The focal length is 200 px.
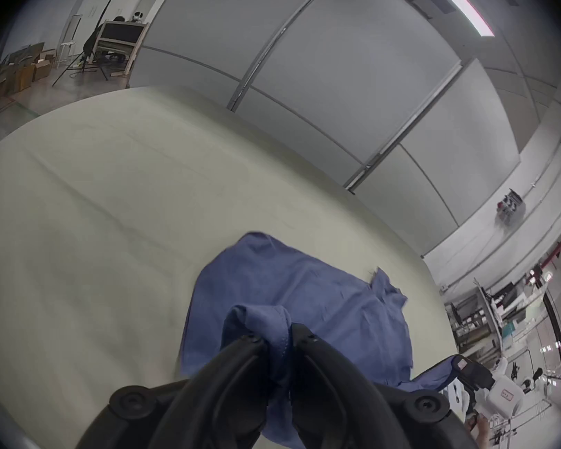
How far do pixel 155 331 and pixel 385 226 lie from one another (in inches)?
45.08

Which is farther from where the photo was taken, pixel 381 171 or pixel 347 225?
pixel 381 171

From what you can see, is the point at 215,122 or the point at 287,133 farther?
the point at 287,133

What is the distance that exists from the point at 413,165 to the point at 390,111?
1.419 ft

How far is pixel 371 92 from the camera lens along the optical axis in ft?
3.164

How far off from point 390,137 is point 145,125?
4.421 ft

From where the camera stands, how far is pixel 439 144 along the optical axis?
1.053 meters

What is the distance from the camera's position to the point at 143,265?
8.31 inches

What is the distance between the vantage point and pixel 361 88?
960mm

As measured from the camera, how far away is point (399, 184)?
1.301m

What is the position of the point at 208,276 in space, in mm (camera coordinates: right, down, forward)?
(-100, 70, 254)

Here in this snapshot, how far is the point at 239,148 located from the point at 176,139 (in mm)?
204

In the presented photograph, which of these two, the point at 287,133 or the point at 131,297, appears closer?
the point at 131,297

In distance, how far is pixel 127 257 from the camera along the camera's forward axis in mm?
203

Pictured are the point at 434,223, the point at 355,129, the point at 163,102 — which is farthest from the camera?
the point at 434,223

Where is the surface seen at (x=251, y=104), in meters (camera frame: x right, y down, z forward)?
(-0.184, -0.767, 1.103)

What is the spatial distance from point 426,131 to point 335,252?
1.258 metres

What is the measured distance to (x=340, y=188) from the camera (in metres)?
0.956

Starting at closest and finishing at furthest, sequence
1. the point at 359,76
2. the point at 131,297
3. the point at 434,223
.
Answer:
the point at 131,297, the point at 359,76, the point at 434,223

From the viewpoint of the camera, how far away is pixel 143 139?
35.2 centimetres

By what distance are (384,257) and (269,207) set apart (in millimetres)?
531

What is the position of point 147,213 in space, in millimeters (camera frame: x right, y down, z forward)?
(-205, -21, 261)

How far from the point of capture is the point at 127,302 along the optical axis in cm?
17.1
